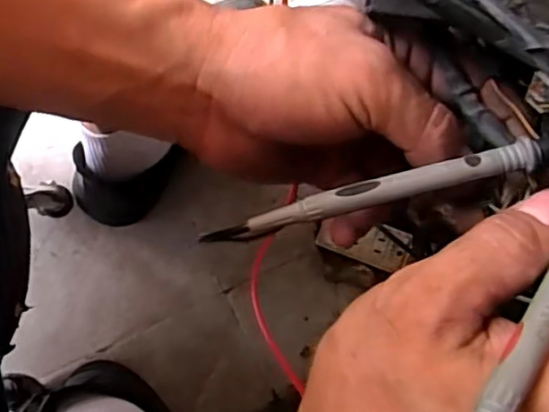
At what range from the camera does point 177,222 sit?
0.681 m

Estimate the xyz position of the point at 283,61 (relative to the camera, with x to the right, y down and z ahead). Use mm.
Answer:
(3, -53, 234)

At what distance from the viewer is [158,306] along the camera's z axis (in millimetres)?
671

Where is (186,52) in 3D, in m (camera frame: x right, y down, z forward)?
(-0.034, -0.059, 0.244)

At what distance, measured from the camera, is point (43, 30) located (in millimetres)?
244

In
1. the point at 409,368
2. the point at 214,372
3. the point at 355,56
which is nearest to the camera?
the point at 409,368

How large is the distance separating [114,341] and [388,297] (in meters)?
0.517

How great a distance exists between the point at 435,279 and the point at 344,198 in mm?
53

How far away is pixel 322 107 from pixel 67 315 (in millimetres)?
520

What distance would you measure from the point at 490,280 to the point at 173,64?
0.461ft

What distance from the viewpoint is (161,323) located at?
0.668m

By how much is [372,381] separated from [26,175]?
591 millimetres

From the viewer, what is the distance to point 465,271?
200mm

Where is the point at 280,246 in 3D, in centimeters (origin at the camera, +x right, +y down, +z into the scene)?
(0.7, 4.3, 66.9)

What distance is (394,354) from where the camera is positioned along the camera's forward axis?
0.642 ft

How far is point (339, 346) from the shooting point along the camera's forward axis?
0.211 metres

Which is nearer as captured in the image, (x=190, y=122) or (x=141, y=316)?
(x=190, y=122)

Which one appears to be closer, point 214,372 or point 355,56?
point 355,56

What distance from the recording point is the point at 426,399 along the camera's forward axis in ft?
0.618

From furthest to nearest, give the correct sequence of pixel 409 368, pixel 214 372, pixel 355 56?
pixel 214 372
pixel 355 56
pixel 409 368

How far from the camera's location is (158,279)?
67.4cm

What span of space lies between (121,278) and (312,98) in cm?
49.0

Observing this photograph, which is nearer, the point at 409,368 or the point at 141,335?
the point at 409,368
